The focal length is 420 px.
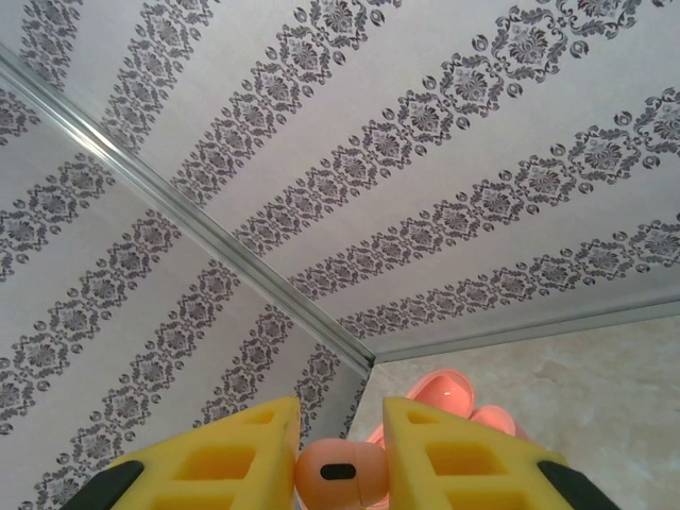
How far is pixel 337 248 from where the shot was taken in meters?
0.674

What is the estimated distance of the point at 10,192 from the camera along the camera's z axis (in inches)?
23.45

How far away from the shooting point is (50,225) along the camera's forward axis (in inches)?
24.24

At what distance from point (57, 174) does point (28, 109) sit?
110mm

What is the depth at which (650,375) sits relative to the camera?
1.442 feet

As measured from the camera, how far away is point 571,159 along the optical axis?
16.65 inches

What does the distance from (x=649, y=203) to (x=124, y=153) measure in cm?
73.7

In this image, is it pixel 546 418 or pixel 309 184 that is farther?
pixel 309 184

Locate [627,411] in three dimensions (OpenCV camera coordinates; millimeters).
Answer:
(300, 159, 432)

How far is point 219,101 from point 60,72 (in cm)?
28.1

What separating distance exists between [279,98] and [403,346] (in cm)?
51.6

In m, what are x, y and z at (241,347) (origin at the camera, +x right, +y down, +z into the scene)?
(-0.176, 0.158, 0.747)

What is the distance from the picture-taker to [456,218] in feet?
1.760

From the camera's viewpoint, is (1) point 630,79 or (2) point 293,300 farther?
(2) point 293,300

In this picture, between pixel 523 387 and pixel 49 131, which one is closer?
pixel 523 387

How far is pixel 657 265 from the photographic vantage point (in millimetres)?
470

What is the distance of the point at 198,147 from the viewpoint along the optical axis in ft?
2.048
